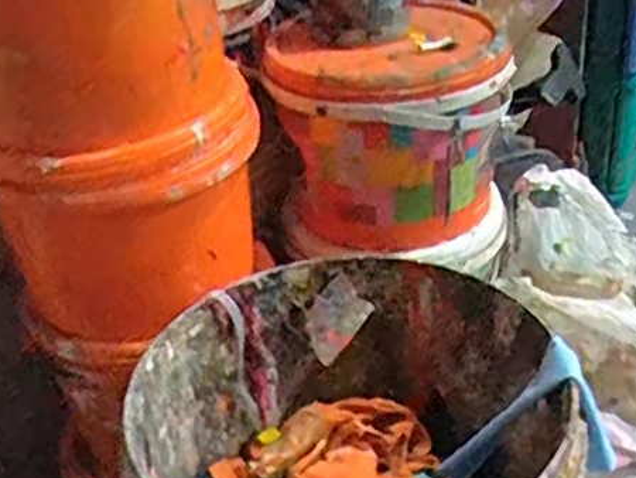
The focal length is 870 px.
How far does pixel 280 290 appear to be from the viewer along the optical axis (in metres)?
0.71

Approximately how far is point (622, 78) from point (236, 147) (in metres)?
0.83

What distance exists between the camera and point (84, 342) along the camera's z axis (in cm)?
70.2

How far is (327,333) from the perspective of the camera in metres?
0.69

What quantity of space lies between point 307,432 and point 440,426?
0.15 meters

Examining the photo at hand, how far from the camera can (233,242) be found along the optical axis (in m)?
0.72

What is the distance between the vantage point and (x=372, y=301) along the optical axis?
73.1 centimetres

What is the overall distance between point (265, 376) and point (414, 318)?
0.456 feet

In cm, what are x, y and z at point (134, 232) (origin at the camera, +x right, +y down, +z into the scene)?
(-13.4, -0.5, 64.2)

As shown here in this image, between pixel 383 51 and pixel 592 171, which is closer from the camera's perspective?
pixel 383 51

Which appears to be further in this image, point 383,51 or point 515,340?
point 383,51

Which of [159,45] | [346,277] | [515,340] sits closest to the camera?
[159,45]

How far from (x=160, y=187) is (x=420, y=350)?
25.6cm

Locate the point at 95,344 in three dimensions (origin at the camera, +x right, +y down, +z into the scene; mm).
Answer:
(-178, 84, 702)

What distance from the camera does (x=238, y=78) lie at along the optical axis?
694 mm

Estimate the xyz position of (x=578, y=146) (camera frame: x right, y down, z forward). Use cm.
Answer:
(41.1, -14.6, 135.5)

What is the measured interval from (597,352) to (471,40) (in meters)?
0.31

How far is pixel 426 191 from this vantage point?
0.74 metres

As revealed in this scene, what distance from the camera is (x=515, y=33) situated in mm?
1174

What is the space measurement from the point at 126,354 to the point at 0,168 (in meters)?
0.17

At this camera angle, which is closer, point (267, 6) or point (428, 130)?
point (428, 130)

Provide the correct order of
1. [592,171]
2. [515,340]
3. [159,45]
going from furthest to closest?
[592,171] > [515,340] > [159,45]

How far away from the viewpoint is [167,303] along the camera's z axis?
700mm
